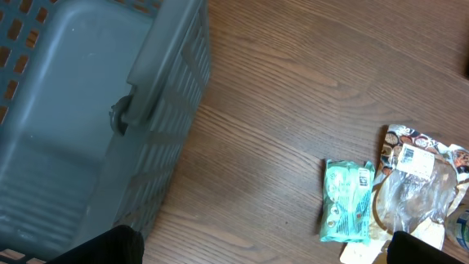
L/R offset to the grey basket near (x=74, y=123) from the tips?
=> Left by 0.267 meters.
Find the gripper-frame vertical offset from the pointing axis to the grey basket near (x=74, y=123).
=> Down by 0.061 meters.
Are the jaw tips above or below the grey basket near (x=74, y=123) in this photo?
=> Below.
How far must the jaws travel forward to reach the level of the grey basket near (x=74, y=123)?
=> Around 0.280 meters.
